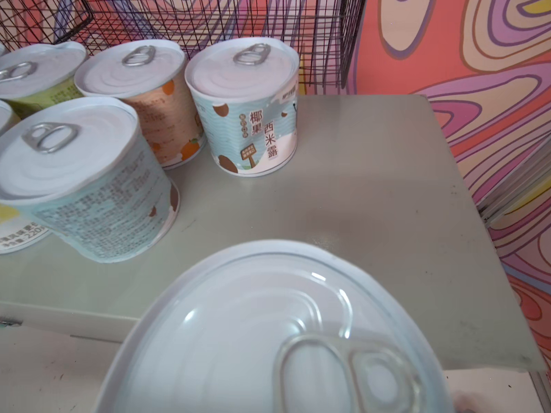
(1) Checking: how far is the surface at column 400, row 111 from the surface at column 19, row 251?
A: 88.0 cm
B: 31.9 cm
C: 62.7 cm
D: 44.7 cm
Solution: B
(2) Give the depth of the surface at column 163, row 65 relative to the camera.
A: 16.3 cm
B: 34.9 cm
C: 74.5 cm
Solution: A
(3) Can you tell how far the surface at column 149, row 78 is from the camera?
A: 15.3 cm
B: 30.2 cm
Solution: A
(4) Less than 83 cm from the camera: is that where the surface at column 524, row 67 is?
A: Yes
B: No
Solution: A
(5) The surface at column 19, row 251 and the surface at column 25, row 388: which of them is farther from the lens?
A: the surface at column 25, row 388
B: the surface at column 19, row 251
Solution: A
(6) Which is more close to camera, the surface at column 400, row 111 or the surface at column 486, row 258?
A: the surface at column 400, row 111
B: the surface at column 486, row 258
Solution: B
(7) How far apart, point to point, are the surface at column 163, row 65 and the surface at column 25, row 388?
A: 85.9 cm
B: 59.3 cm
Solution: B
